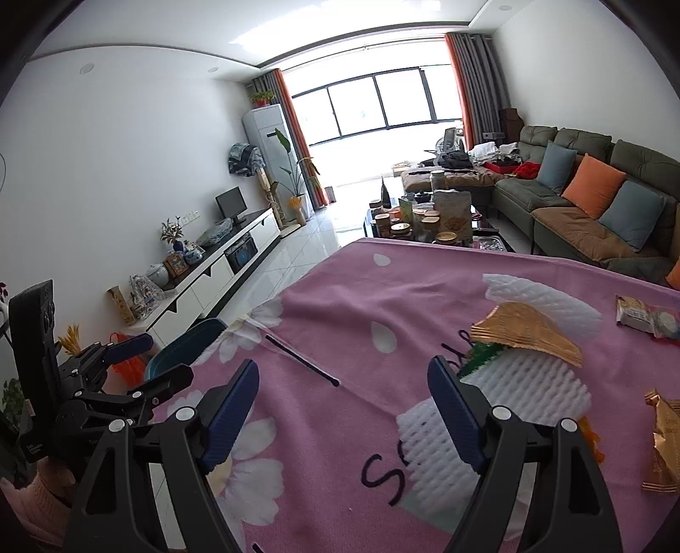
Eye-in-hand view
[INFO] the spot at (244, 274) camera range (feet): 7.4
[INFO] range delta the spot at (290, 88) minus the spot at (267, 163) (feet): 1.5
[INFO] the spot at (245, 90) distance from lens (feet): 8.8
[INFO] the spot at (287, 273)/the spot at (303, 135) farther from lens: spot at (303, 135)
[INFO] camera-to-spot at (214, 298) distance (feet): 6.0
